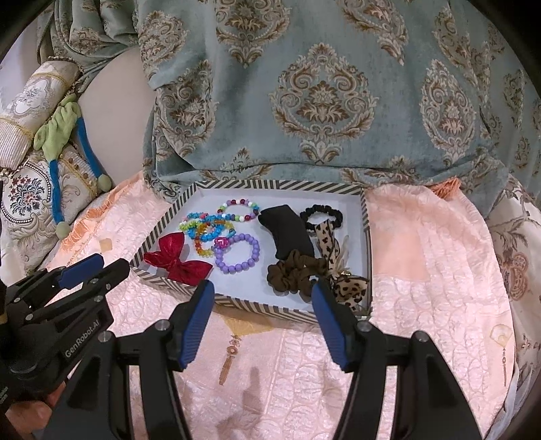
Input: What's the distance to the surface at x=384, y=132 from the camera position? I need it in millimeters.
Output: 313
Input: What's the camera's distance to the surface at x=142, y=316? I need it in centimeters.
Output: 23.6
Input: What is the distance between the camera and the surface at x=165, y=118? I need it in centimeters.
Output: 39.1
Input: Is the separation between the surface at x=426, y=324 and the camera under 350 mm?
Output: Yes.
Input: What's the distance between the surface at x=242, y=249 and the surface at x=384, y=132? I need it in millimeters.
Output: 341
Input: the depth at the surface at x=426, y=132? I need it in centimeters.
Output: 28.2
